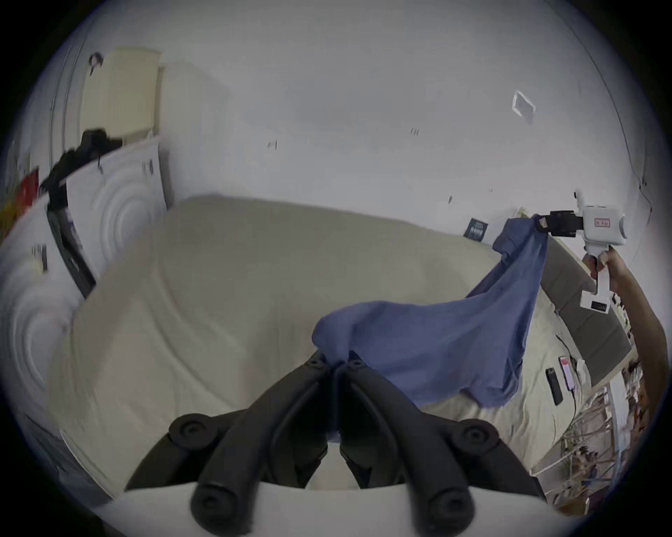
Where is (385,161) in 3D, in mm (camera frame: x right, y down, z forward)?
(240, -527, 856)

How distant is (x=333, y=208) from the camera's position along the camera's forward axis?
1.00m

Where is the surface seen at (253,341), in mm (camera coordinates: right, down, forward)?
(-167, 145, 359)

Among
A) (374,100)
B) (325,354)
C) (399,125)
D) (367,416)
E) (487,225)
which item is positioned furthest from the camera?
(487,225)

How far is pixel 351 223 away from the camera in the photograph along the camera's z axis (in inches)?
33.34

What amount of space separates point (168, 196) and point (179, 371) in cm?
114.4

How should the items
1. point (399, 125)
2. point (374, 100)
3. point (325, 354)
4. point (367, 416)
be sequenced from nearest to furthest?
point (367, 416) → point (325, 354) → point (374, 100) → point (399, 125)

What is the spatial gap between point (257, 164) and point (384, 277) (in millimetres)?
797

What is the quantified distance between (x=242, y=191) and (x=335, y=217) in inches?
20.55

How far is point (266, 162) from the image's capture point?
2.743 feet

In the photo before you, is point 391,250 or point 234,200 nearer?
point 391,250

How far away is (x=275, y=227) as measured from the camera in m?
0.71

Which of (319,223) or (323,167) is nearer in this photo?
(319,223)

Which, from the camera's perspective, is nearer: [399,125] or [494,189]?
[399,125]

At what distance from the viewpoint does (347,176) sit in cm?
90.4

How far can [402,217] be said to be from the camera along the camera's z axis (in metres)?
1.05

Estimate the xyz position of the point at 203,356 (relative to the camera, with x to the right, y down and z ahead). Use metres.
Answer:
(-0.257, 0.168, 0.304)

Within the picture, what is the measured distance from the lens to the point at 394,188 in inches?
37.17

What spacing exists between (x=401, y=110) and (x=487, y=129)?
519 millimetres

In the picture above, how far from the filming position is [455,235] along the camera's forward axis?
1.05m

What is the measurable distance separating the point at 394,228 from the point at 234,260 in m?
0.70

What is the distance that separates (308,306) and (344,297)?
99 mm

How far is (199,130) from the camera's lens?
2.217 feet
